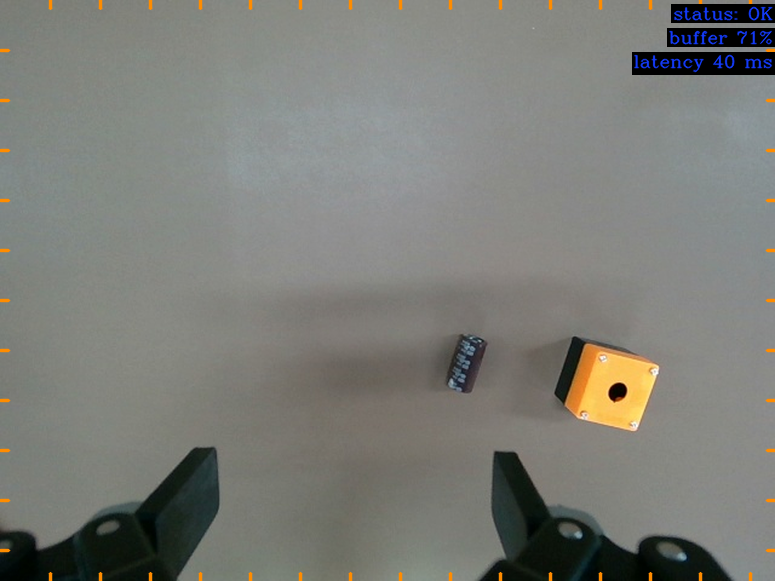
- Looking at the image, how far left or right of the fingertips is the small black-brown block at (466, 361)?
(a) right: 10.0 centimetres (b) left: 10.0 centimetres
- a
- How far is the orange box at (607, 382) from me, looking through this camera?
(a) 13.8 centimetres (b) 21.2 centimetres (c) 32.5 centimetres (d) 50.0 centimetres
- d
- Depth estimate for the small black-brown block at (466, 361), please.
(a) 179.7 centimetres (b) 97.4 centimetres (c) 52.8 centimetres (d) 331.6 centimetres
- c
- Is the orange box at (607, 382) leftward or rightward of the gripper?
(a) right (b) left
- a
